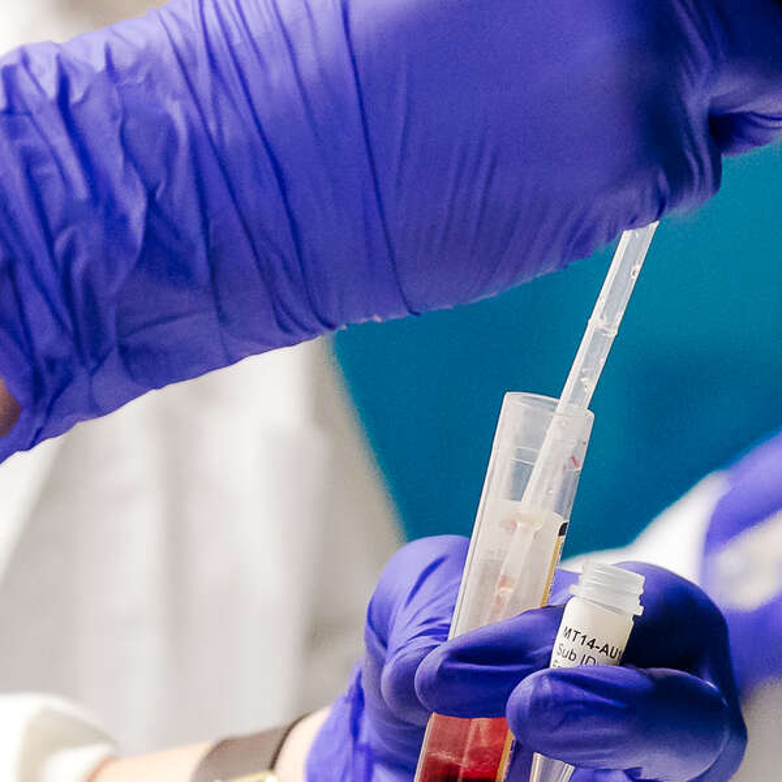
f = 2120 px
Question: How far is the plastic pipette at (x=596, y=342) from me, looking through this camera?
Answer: 0.370 metres.

